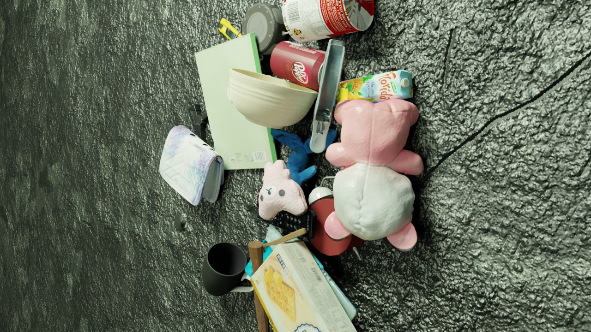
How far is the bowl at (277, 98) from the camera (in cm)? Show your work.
Edge pixels: (227, 87), (308, 111)
Actual size ≈ 14.1 cm
Size in the image = √((308 − 227)² + (111 − 87)²) = 84 px
Focal length ≈ 420 px
Distance = focal length × actual size ÷ size in the image = 420 × 14.1 ÷ 84 = 70.5 cm
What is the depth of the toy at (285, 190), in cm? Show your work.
Edge pixels: (269, 162), (269, 220)
Actual size ≈ 9.5 cm
Size in the image = 220 − 162 = 58 px
Distance = focal length × actual size ÷ size in the image = 420 × 9.5 ÷ 58 = 68.8 cm
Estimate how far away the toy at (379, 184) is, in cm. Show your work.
Edge pixels: (402, 99), (399, 250)
Actual size ≈ 21.5 cm
Size in the image = √((402 − 399)² + (250 − 99)²) = 151 px
Distance = focal length × actual size ÷ size in the image = 420 × 21.5 ÷ 151 = 59.8 cm
